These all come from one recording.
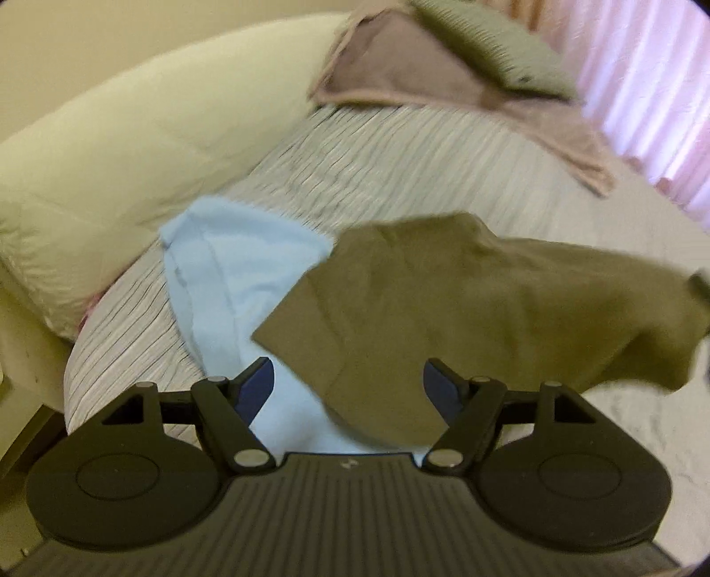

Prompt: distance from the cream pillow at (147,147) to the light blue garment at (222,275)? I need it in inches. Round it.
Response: 11 inches

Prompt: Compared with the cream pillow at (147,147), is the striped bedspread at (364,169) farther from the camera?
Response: yep

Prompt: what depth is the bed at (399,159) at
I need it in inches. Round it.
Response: 22 inches

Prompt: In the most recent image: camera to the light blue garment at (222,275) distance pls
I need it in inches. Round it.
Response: 16 inches

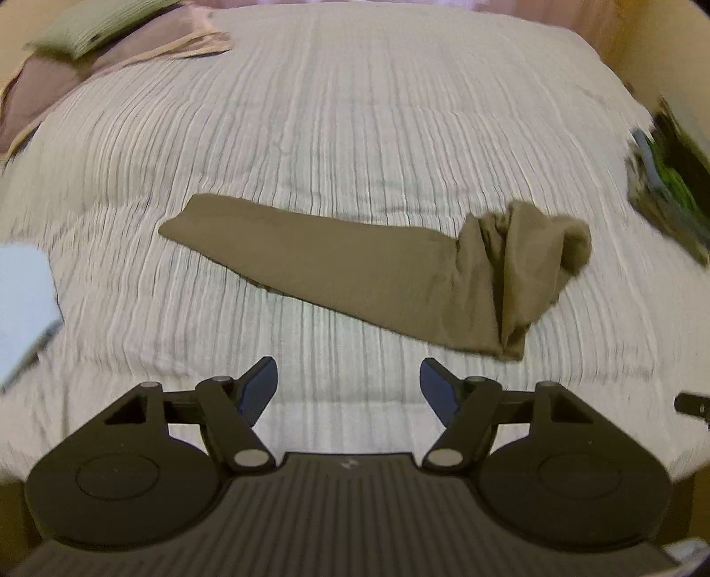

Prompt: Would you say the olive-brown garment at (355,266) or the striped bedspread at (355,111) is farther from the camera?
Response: the striped bedspread

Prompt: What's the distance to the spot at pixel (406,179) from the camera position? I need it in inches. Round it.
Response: 20 inches

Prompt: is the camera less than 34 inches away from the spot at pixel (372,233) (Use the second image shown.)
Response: yep

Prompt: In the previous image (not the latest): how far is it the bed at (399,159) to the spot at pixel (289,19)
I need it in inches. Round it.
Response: 19 inches

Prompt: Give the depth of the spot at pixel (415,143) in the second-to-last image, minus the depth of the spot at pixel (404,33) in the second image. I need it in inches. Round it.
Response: -7 inches

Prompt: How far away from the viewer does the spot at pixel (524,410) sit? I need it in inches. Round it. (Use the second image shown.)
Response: 3 inches

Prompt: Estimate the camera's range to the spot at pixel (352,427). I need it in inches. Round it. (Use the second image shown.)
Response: 13 inches

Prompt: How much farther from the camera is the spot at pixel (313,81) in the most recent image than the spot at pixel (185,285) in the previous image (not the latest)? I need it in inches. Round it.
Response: 8 inches

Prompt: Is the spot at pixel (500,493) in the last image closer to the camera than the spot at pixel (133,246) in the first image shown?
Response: yep

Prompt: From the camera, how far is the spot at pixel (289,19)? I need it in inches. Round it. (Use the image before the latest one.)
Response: 24 inches

